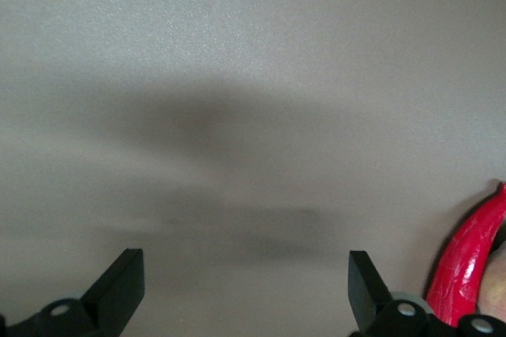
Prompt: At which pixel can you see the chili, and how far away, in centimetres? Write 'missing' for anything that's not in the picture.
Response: column 471, row 253, 21.8 centimeters

